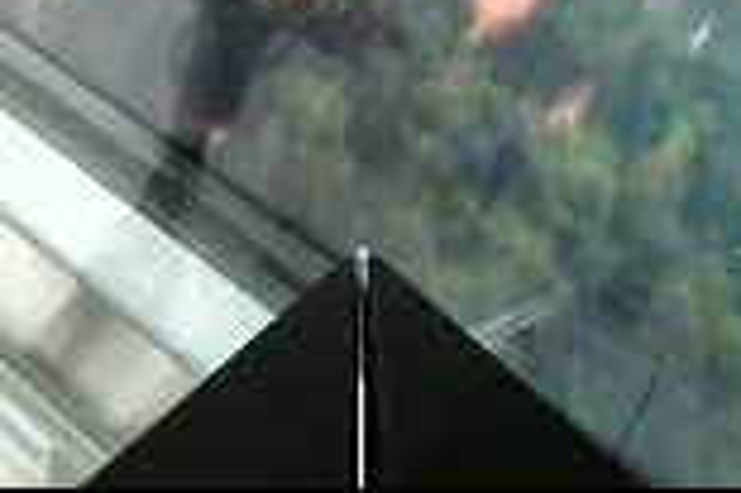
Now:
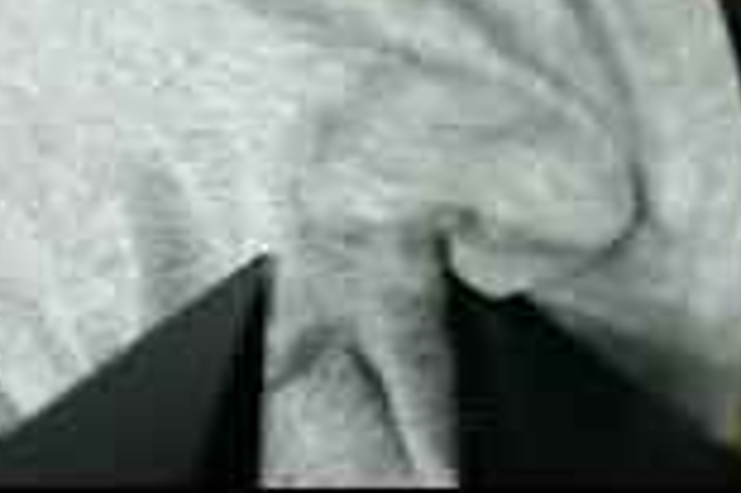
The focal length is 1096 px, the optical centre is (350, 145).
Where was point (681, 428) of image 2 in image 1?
on the gripper
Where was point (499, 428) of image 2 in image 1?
on the gripper
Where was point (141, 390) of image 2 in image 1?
on the gripper
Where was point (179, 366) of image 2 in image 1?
on the gripper
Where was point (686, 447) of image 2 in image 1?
on the gripper
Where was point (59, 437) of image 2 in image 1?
on the gripper
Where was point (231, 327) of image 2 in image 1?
on the gripper
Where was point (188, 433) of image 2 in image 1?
on the gripper
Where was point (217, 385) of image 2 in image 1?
on the gripper
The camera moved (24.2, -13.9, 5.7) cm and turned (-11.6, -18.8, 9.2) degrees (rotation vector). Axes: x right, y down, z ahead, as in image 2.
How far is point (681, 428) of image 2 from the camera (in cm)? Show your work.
Same point in image 1: it moves with the camera, so can't triangulate
Estimated depth ~ 11.2 cm
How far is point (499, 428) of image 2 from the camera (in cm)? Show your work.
Same point in image 1: it moves with the camera, so can't triangulate
Estimated depth ~ 13.0 cm
